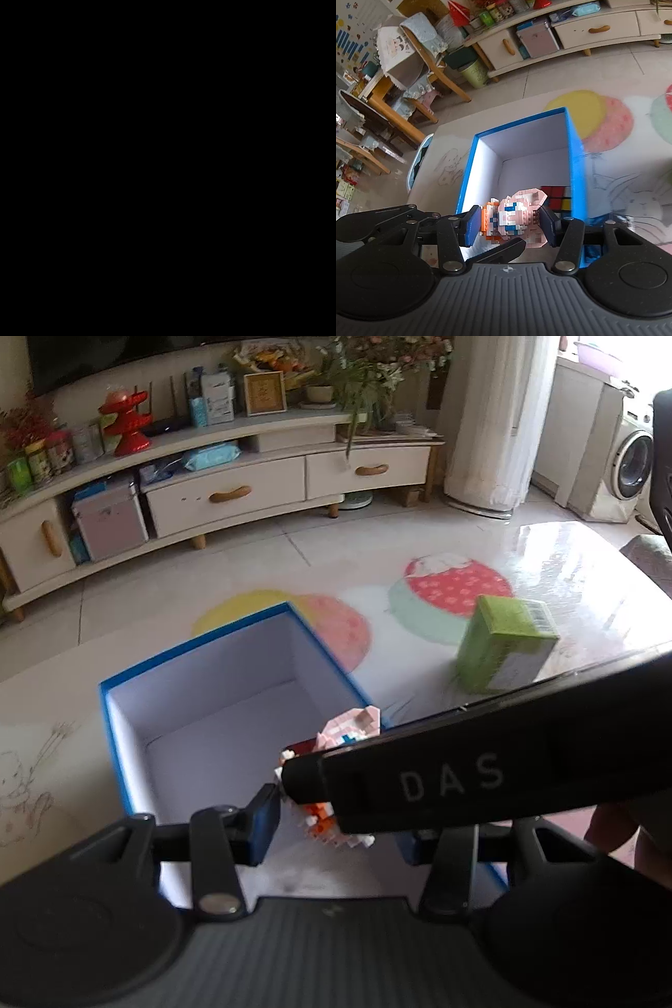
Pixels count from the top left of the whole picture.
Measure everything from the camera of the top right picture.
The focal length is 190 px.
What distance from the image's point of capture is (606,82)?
13.67 inches

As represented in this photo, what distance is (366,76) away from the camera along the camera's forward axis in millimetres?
1184

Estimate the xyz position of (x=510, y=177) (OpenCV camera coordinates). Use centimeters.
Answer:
(1.2, 1.8, 36.1)

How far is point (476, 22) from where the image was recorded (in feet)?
3.840

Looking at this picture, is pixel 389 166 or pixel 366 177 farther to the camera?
pixel 366 177

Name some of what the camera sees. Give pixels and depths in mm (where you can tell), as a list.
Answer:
- blue box (576, 165)
- colour puzzle cube (558, 198): 237 mm

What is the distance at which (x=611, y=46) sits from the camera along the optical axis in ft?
3.284

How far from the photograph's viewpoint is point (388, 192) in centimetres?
179.8

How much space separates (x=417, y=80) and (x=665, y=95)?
1.654 metres

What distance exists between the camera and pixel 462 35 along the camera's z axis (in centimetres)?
130.1

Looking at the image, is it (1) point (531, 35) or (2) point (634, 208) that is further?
(1) point (531, 35)

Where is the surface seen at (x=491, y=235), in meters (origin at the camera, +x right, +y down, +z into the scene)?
(-0.009, 0.049, 0.134)

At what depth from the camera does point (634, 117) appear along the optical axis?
28.1 centimetres

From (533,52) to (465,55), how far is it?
0.565m

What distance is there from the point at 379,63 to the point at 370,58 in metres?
0.831

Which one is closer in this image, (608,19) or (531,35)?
(608,19)

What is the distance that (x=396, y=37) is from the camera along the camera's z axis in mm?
993

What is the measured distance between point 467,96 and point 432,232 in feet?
5.378
